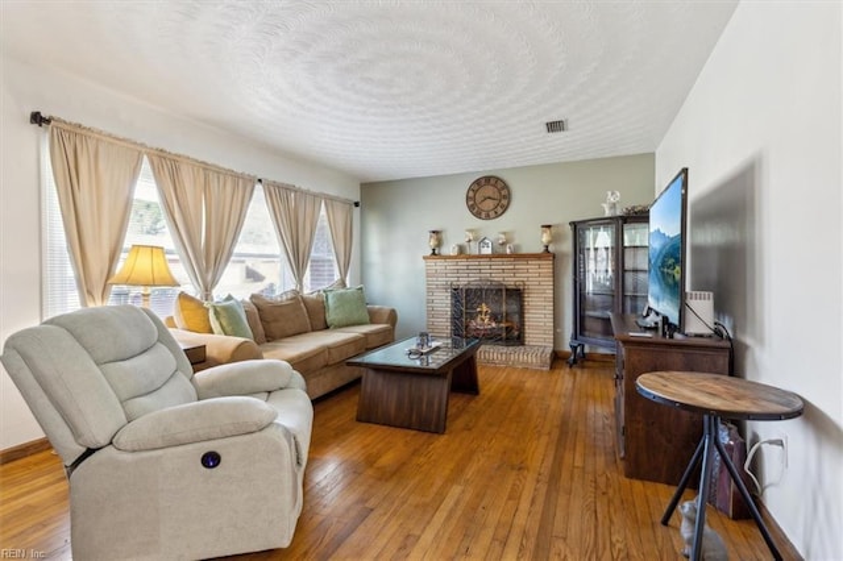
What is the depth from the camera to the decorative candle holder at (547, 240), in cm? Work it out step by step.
Edge pixels: (546, 224), (546, 252)
Physical size parallel to the image plane ≈ 34.7 cm
Apparent size = 252 − 224 = 28 px
Focal length ≈ 400 px
Depth = focal length × physical size / apparent size = 400 × 34.7 / 28 = 495.7 cm
